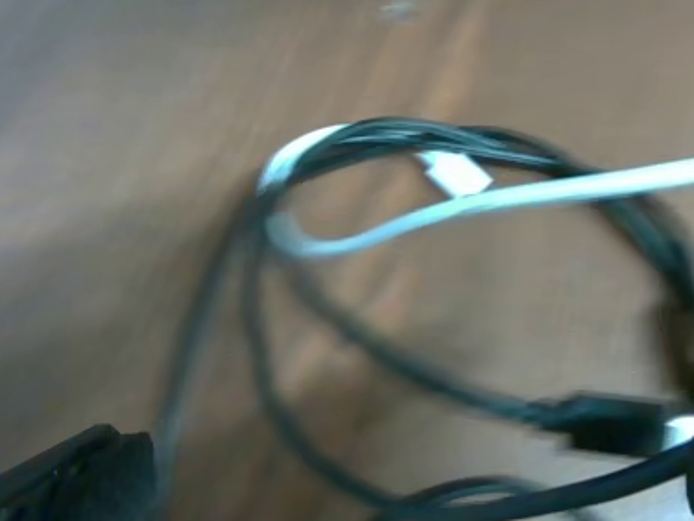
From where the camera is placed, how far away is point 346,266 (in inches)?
8.86

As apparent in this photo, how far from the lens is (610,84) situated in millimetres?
236

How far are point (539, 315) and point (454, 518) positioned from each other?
0.239ft

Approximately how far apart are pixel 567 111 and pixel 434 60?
0.202 ft

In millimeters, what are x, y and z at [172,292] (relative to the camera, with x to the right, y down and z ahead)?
(-64, 12, 233)

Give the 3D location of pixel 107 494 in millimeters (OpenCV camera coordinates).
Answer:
(-35, 34, 94)

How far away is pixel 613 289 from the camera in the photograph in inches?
8.03

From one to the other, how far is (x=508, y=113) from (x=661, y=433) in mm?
134

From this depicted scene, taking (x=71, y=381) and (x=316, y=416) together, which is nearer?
(x=316, y=416)

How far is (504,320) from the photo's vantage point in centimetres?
20.7

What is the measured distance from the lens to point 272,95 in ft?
0.858

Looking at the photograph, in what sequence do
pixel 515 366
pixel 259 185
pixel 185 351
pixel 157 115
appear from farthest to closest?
pixel 157 115 > pixel 259 185 > pixel 185 351 > pixel 515 366

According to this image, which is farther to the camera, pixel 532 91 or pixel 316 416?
pixel 532 91

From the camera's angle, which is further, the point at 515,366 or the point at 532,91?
the point at 532,91

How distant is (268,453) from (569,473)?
9.8 cm

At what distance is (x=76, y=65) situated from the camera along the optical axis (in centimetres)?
28.6

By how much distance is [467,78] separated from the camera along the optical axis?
9.78 inches

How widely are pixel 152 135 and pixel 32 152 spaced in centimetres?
5.2

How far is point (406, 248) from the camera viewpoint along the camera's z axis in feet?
0.734

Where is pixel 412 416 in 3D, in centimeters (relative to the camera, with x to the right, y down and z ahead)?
(2.2, 5.2, 20.0)

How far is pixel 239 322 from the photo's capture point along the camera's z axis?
22.4 cm

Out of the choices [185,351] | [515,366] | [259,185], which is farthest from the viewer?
[259,185]

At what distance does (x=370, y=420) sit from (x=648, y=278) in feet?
0.362
